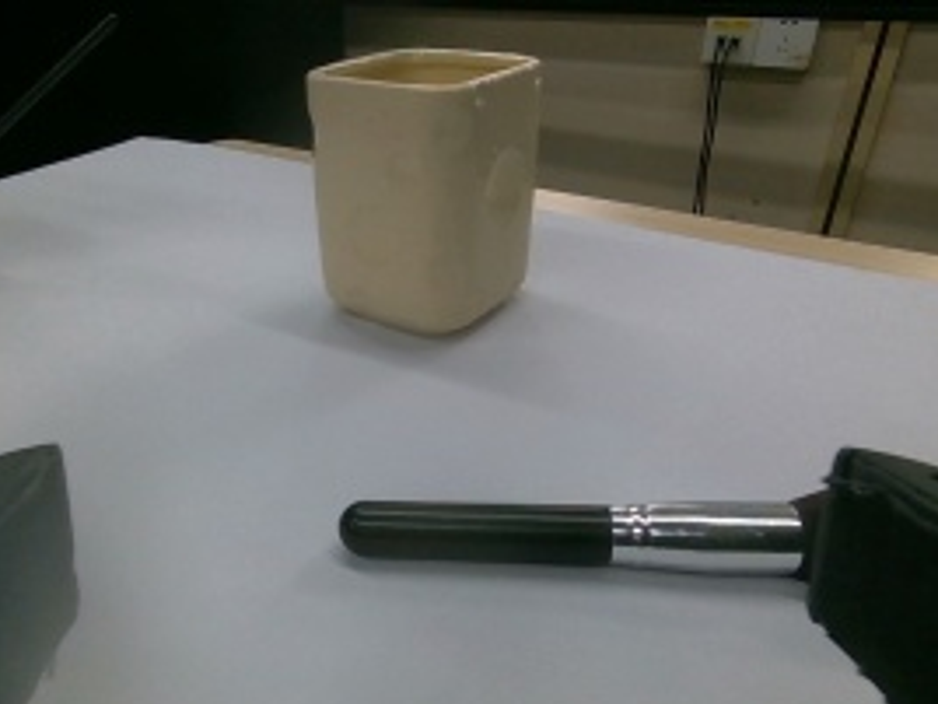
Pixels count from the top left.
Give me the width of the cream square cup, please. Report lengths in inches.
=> 4 inches.
